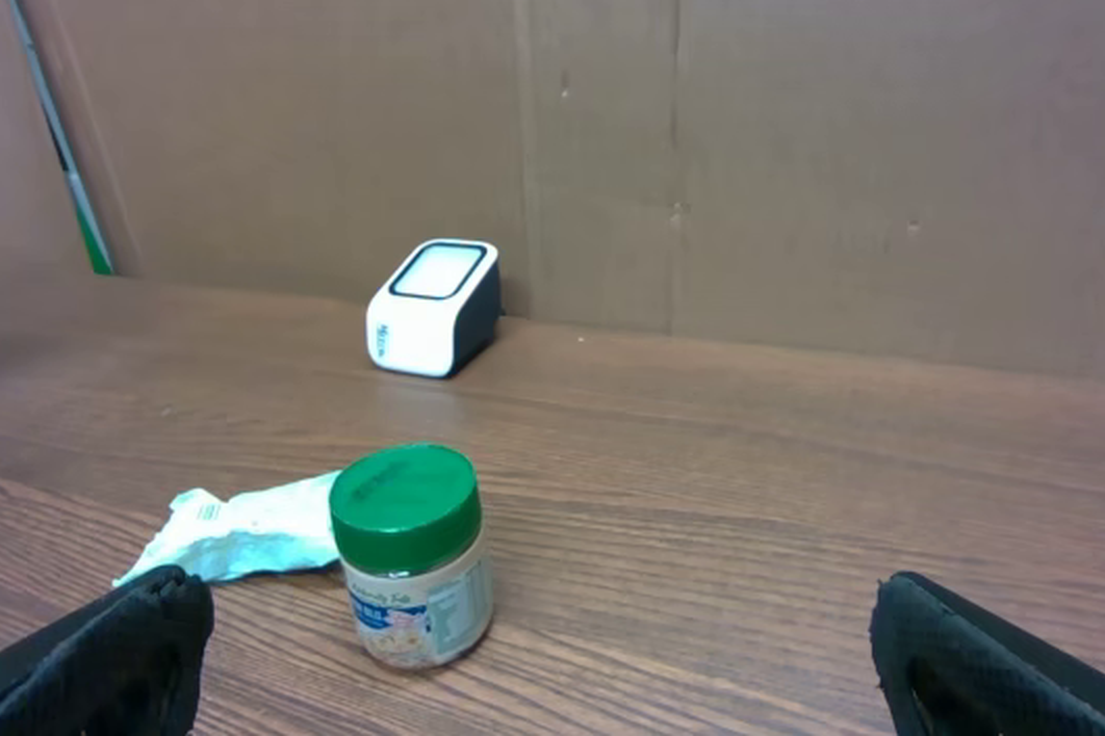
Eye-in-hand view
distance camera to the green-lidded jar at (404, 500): 0.292 m
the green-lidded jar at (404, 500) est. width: 0.060 m
